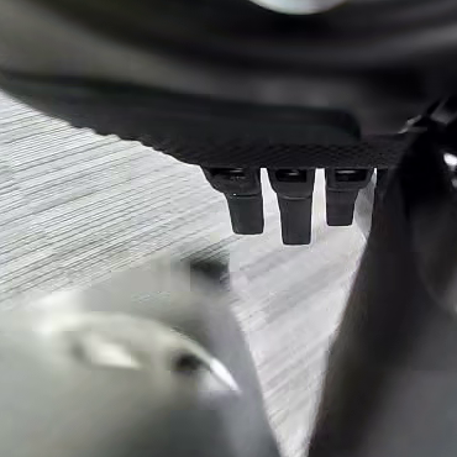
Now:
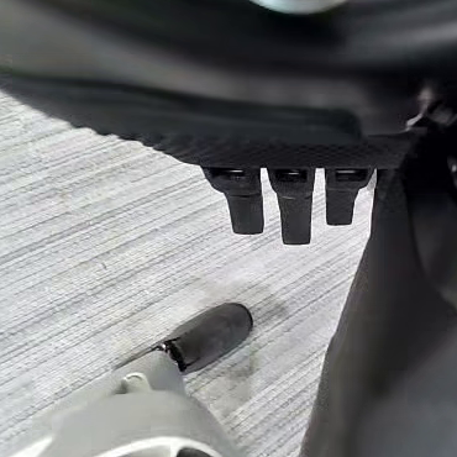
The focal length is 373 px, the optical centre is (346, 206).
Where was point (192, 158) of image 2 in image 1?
on the gripper
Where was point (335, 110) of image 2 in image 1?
on the gripper
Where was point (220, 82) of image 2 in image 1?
on the gripper
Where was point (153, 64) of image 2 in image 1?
on the gripper
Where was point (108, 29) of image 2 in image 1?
on the gripper
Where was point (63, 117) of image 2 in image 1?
on the gripper
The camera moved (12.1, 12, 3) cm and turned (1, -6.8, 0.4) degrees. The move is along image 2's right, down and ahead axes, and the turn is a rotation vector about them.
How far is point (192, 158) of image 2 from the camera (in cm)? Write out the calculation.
Match in image 1: it moves with the camera, so can't triangulate
Depth by eye ≈ 8.7 cm
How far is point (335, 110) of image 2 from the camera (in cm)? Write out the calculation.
Match in image 1: it moves with the camera, so can't triangulate
Depth by eye ≈ 6.2 cm
